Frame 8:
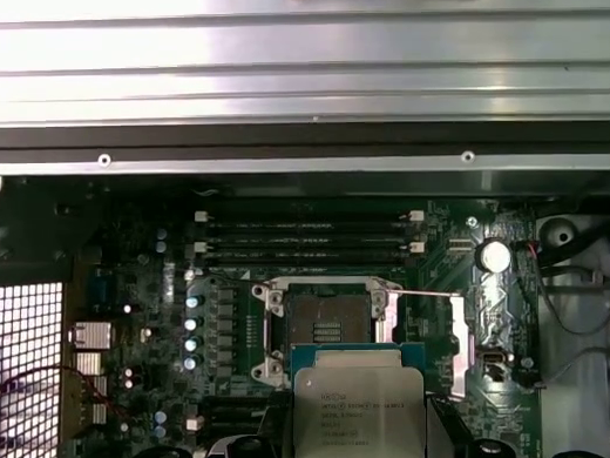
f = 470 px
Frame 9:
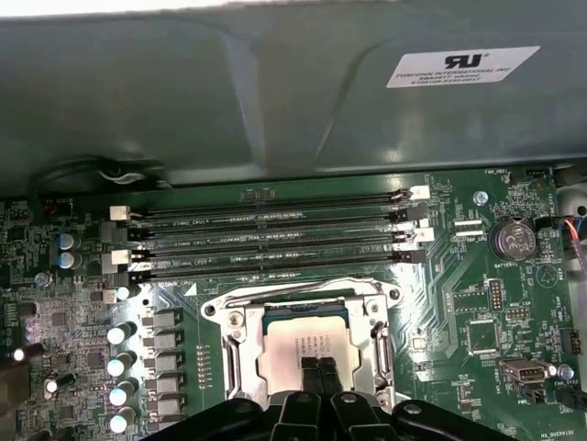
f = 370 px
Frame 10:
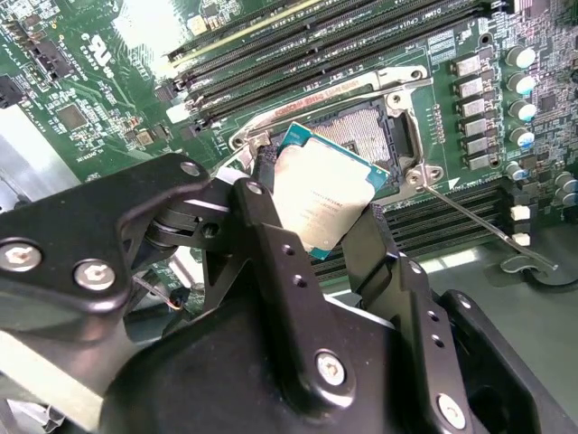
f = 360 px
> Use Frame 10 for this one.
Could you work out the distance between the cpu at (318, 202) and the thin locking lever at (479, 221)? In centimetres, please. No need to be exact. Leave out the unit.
11
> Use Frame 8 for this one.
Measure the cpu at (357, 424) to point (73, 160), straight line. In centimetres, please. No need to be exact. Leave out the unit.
14
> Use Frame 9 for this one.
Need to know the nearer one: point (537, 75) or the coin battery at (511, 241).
point (537, 75)
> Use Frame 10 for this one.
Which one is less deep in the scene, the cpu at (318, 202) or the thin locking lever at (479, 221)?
cpu
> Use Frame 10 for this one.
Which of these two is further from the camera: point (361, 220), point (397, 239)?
point (397, 239)
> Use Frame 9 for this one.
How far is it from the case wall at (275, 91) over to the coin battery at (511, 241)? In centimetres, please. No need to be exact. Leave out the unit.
16
